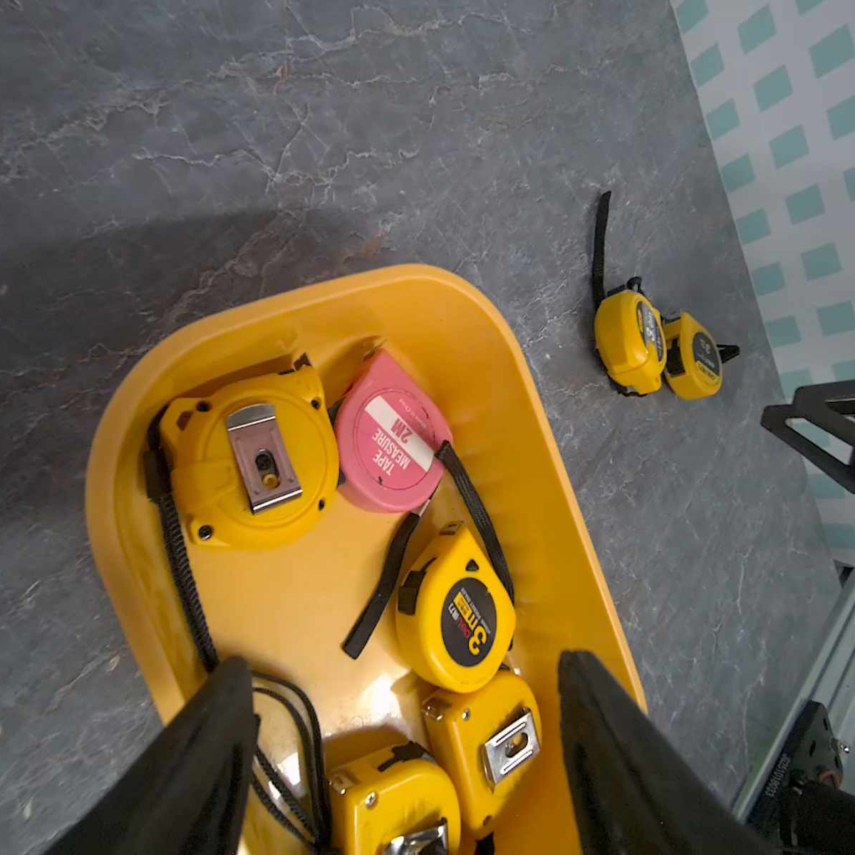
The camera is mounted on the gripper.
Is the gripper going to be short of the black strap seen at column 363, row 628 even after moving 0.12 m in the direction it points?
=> no
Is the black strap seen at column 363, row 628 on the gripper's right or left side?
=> Aligning the TCP with the black strap seen at column 363, row 628 requires a shift to the left.
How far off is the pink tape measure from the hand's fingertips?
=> Straight-line range from the fingertips to the pink tape measure: 0.126 m.
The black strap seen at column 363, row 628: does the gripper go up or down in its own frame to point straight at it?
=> In the tool frame, the vertical direction toward the black strap seen at column 363, row 628 is down.
